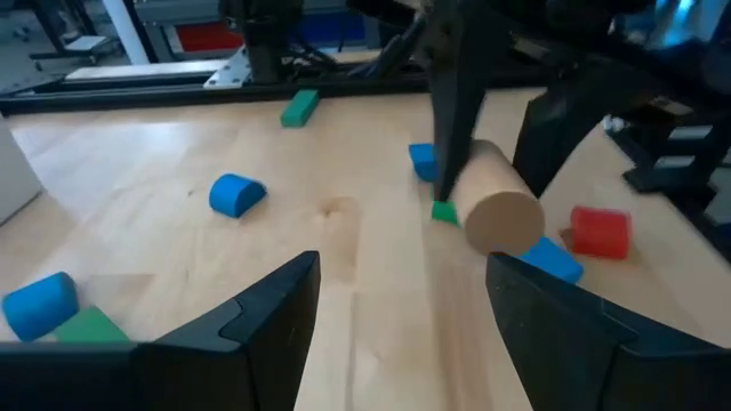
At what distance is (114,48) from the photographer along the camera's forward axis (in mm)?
3662

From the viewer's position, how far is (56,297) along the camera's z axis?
0.730 feet

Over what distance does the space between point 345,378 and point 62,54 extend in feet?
15.278

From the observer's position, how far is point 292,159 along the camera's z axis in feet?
1.175

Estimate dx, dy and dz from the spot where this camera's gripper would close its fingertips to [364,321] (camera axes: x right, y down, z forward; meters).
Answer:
(-0.012, 0.046, 0.105)

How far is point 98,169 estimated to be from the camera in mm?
370

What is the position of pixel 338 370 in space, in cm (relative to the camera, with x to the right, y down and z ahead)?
(-1.6, 8.4, 19.3)

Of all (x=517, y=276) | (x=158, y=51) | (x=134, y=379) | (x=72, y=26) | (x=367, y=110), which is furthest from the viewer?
(x=72, y=26)

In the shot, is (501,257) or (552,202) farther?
(552,202)

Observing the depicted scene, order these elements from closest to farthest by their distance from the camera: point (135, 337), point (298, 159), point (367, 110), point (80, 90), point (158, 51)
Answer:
1. point (135, 337)
2. point (298, 159)
3. point (367, 110)
4. point (80, 90)
5. point (158, 51)

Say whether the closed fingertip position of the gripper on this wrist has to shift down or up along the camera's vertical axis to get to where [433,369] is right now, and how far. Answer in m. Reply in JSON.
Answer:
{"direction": "down", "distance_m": 0.063}

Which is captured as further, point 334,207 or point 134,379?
point 334,207

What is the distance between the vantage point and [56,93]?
0.497m

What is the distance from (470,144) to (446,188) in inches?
0.83

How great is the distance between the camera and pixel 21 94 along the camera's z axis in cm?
49.6

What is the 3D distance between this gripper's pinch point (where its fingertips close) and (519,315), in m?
0.035

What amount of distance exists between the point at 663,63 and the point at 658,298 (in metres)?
0.134

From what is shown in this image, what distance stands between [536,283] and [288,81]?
445 millimetres

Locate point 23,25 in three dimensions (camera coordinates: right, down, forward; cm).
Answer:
(-399.7, -213.1, 426.1)

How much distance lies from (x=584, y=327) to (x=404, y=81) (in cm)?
43.0

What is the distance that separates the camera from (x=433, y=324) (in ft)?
0.688

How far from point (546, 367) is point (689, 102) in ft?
0.512

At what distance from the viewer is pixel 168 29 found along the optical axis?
207.7 cm

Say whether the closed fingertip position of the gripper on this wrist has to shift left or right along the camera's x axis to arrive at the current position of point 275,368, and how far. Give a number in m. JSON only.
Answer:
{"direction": "left", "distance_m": 0.028}

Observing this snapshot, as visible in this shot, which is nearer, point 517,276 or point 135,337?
point 517,276

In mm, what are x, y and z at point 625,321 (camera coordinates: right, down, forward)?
(45, 19, 64)

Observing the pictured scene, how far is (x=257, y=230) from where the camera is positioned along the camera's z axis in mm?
283
